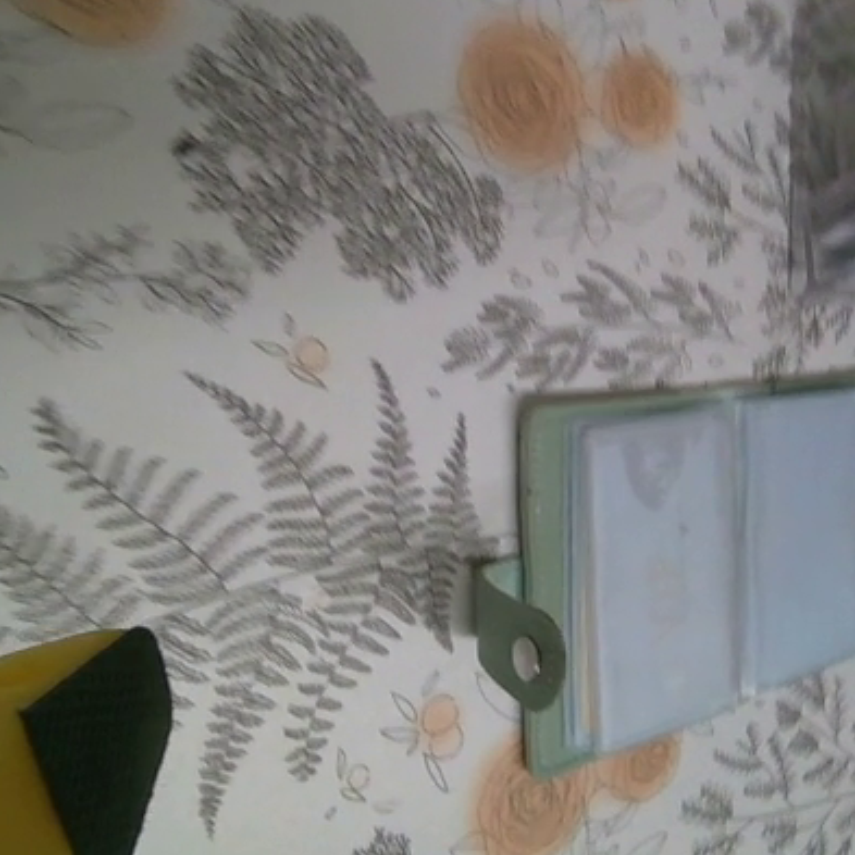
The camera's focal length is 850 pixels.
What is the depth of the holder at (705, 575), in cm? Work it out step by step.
True size ≈ 10.3 cm
Edges: (667, 391), (692, 723)
Apparent size = √((692 - 667)² + (723 - 391)²) = 333 px
Distance = focal length × true size / apparent size = 850 × 10.3 / 333 = 26.3 cm
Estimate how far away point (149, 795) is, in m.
0.092
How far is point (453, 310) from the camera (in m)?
0.219
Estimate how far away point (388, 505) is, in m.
0.210
